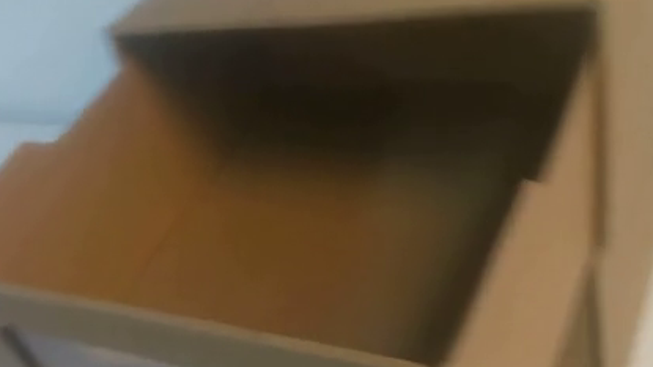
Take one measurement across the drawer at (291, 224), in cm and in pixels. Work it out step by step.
Actual size ≈ 29.3 cm
Edge pixels: (37, 146), (575, 312)
Size in the image = √((575 - 37)² + (312 - 146)²) = 563 px
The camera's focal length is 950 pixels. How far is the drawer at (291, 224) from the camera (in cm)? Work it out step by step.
Depth = focal length · actual size / size in the image = 950 · 29.3 / 563 = 49.4 cm
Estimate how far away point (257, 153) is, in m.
0.645
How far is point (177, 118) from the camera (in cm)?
60.0
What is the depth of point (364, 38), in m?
0.616
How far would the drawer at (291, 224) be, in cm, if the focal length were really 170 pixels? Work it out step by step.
Depth = focal length · actual size / size in the image = 170 · 29.3 / 563 = 8.8 cm
